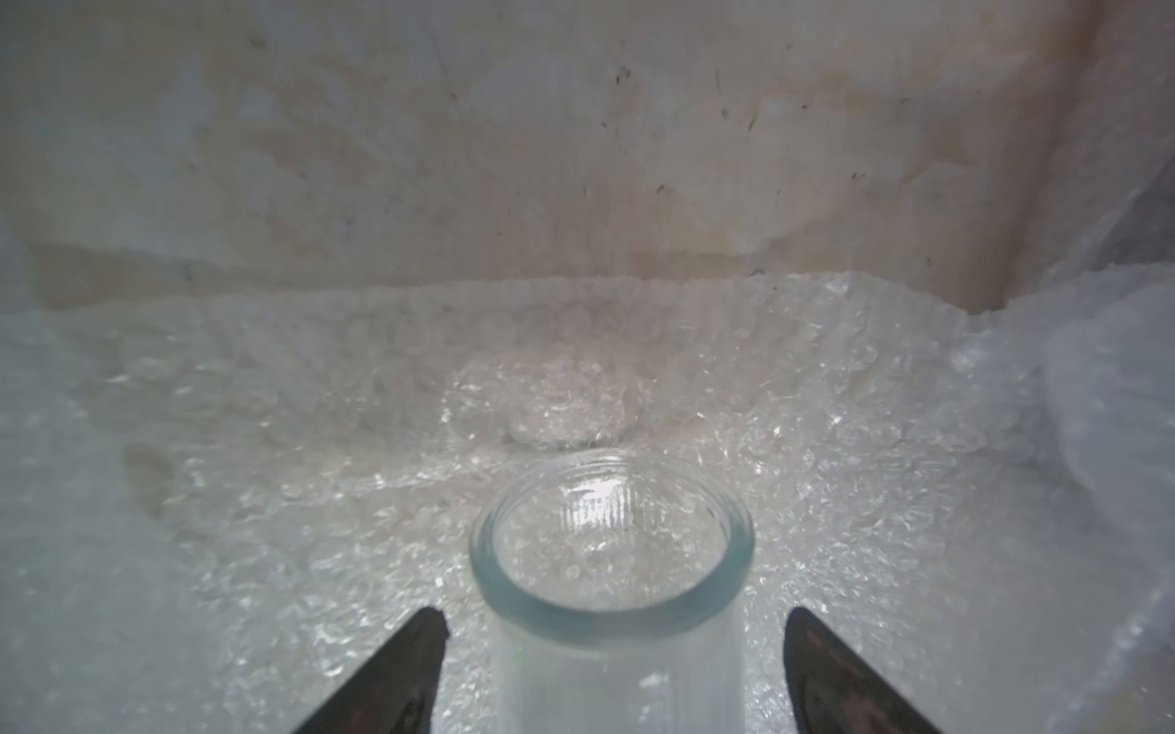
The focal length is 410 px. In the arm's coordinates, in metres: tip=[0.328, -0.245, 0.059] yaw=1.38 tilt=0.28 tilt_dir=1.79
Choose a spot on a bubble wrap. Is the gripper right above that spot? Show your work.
Bubble wrap: at (259, 454)
Spot straight below the gripper: (560, 497)
Offset right in the picture ≈ -0.078 m
Offset up in the picture ≈ 0.027 m
Picture right, in the arm's axes = (cos(yaw), sin(yaw)) = (cos(1.38), sin(1.38)) = (0.190, 0.982)
Picture up, in the arm's axes = (-sin(yaw), cos(yaw)) = (-0.982, 0.190)
Move = offset right · picture right + offset up · picture up = -0.078 · (0.190, 0.982) + 0.027 · (-0.982, 0.190) = (-0.041, -0.071) m
Target = tip + move = (0.328, -0.245) + (-0.041, -0.071) = (0.287, -0.316) m
Length of the move = √((-0.041)² + (-0.071)²) = 0.082 m
Lined up (within 0.02 m)? 0.082 ≥ 0.02, so no
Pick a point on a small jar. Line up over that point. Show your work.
Small jar: at (614, 544)
Spot straight below the gripper: (560, 497)
Offset right in the picture ≈ 0.017 m
Offset up in the picture ≈ -0.021 m
Picture right, in the arm's axes = (cos(yaw), sin(yaw)) = (cos(1.38), sin(1.38)) = (0.190, 0.982)
Picture up, in the arm's axes = (-sin(yaw), cos(yaw)) = (-0.982, 0.190)
Move = offset right · picture right + offset up · picture up = 0.017 · (0.190, 0.982) + (-0.021) · (-0.982, 0.190) = (0.024, 0.013) m
Target = tip + move = (0.328, -0.245) + (0.024, 0.013) = (0.352, -0.232) m
Length of the move = √(0.024² + 0.013²) = 0.027 m
Lined up before moving (within 0.02 m)? 0.027 ≥ 0.02, so no
